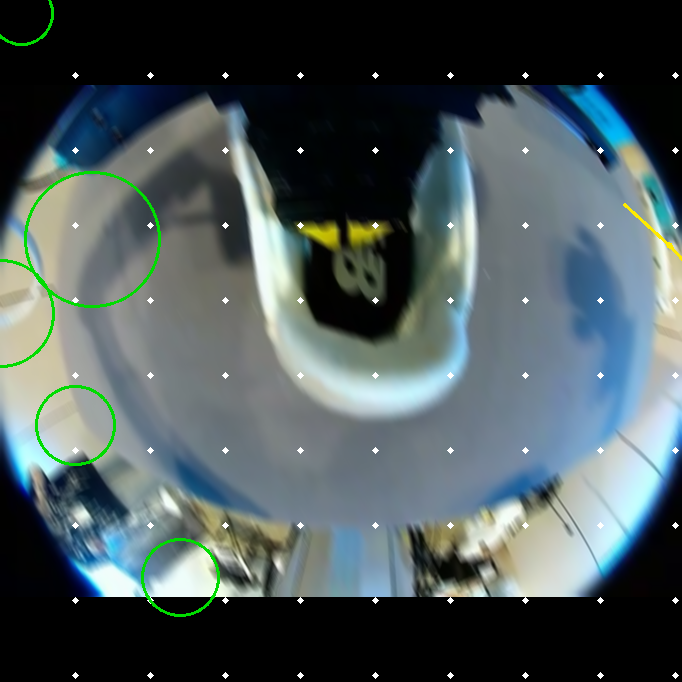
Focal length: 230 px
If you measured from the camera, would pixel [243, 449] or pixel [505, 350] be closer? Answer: pixel [505, 350]
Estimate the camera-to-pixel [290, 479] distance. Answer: approximately 19.7 cm
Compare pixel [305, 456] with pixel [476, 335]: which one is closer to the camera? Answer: pixel [476, 335]
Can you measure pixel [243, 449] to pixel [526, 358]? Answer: approximately 29.1 cm
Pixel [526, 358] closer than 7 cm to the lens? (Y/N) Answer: N
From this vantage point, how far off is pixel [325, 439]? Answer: approximately 18.3 cm
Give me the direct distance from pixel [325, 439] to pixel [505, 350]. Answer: approximately 17.6 cm
